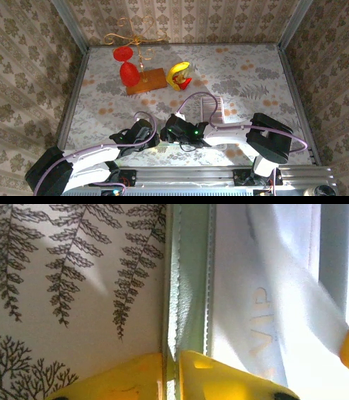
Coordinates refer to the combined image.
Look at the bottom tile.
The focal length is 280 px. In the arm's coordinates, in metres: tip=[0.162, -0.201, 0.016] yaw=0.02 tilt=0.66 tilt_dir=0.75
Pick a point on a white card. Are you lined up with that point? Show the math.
White card: pixel (255, 328)
Spot straight below the gripper: (166, 362)
Offset right in the image ~ 0.036 m
Offset up in the image ~ 0.007 m
Image right, in the arm's axes = (cos(yaw), sin(yaw)) = (cos(0.02), sin(0.02)) = (1.000, 0.020)
Image up, in the arm's axes = (-sin(yaw), cos(yaw)) = (-0.020, 1.000)
Move = offset right * image right + offset up * image up = 0.036 * (1.000, 0.020) + 0.007 * (-0.020, 1.000) = (0.036, 0.008) m
Goal = tip + move = (0.162, -0.201) + (0.036, 0.008) = (0.198, -0.193) m
Distance to move = sqrt(0.036**2 + 0.008**2) = 0.037 m
Lined up (within 0.02 m)? 0.037 >= 0.02, so no
